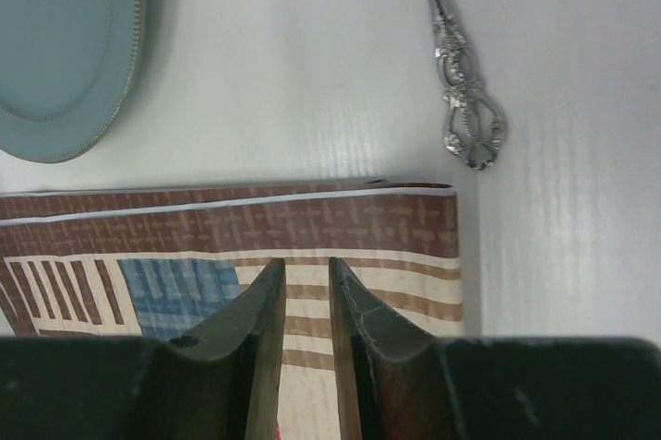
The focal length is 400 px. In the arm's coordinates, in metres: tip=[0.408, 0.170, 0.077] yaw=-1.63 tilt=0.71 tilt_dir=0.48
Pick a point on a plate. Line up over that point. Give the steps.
Plate: pixel (30, 57)
Going straight down, the gripper lands at: (354, 222)
Error right in the picture ≈ -0.222 m
Error up in the picture ≈ 0.086 m
Picture right, in the arm's axes = (cos(yaw), sin(yaw)) = (cos(-1.63), sin(-1.63)) = (-0.059, -0.998)
Picture up, in the arm's axes = (-sin(yaw), cos(yaw)) = (0.998, -0.059)
Move = error right · picture right + error up · picture up = -0.222 · (-0.059, -0.998) + 0.086 · (0.998, -0.059) = (0.099, 0.216) m
New position = tip + move = (0.408, 0.170) + (0.099, 0.216) = (0.507, 0.386) m
Length of the move = √(0.099² + 0.216²) = 0.238 m
Lined up before moving (within 0.02 m)? 0.238 ≥ 0.02, so no
